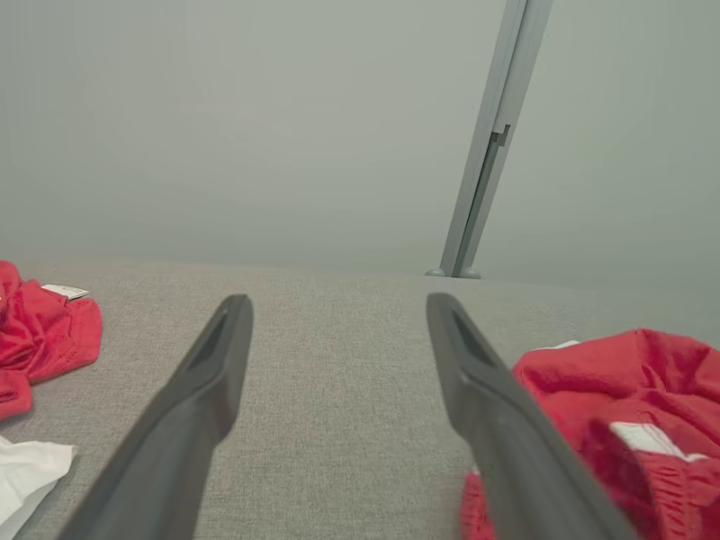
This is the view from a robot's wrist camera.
The range from the camera to the spot at pixel [178, 168] is 66 centimetres.
The distance between the lens and the garment at pixel [719, 436] is 24 centimetres.
The real-world distance between the garment at pixel [719, 436] and the spot at pixel [56, 408] is approximately 37 centimetres.
Depth-wise, of the spot at pixel [528, 301] and the spot at pixel [36, 241], the nearer is the spot at pixel [528, 301].
Relative to the camera, the spot at pixel [128, 508] sits at a depth of 6 centimetres.
Of the spot at pixel [374, 147] and the spot at pixel [56, 408], the lower depth value goes to the spot at pixel [56, 408].
